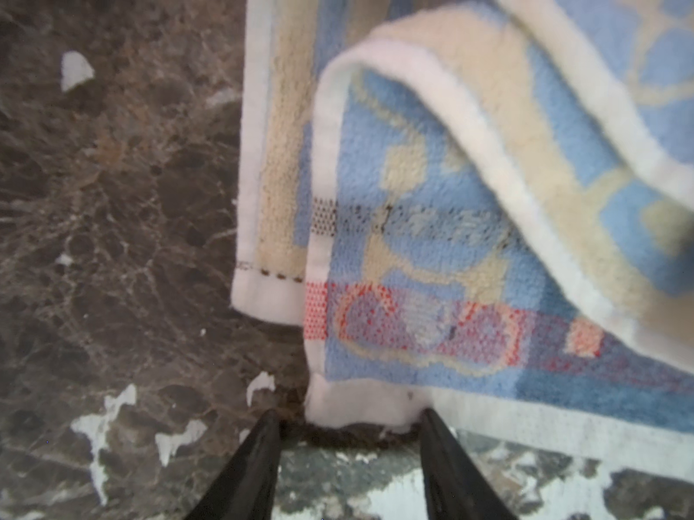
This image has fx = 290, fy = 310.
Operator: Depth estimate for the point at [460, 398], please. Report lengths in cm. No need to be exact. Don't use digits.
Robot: Nine centimetres
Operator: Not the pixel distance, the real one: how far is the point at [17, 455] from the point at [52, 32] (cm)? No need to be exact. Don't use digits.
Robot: Thirteen centimetres
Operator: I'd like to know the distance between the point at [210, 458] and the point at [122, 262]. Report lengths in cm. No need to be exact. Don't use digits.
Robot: Seven centimetres
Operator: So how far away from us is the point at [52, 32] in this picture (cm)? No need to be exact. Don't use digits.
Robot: Eight centimetres
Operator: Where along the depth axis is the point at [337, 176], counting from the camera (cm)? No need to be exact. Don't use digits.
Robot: Eight centimetres
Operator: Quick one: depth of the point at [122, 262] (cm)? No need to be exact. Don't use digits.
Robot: Nine centimetres
